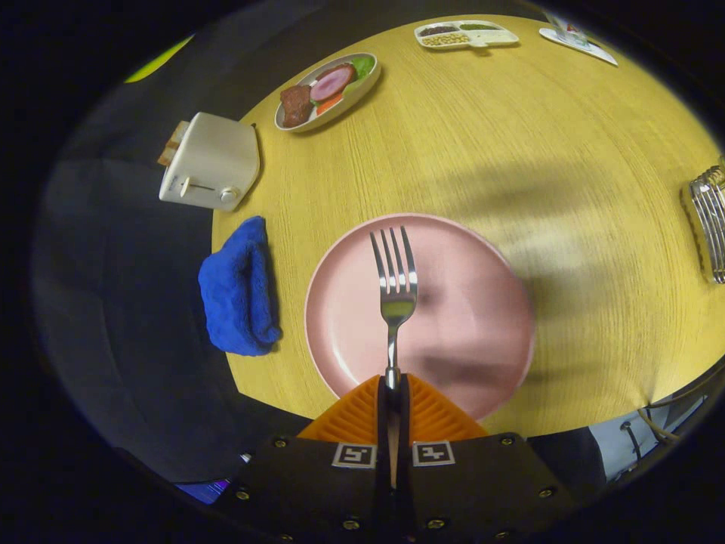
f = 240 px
1. Give the depth of the shiny steel fork at x=395, y=288 relative to the camera. No need to be exact. Spell it out.
One hundred fifty-seven millimetres.
2. how much further is the pink plate at x=464, y=302 than pixel x=325, y=426 from the cam
No need to be exact. Spell it out.
Ninety-two millimetres.
3. what's the gap in depth from pixel x=421, y=372 to pixel x=271, y=182
No need to be exact. Spell it out.
One hundred forty-nine millimetres.
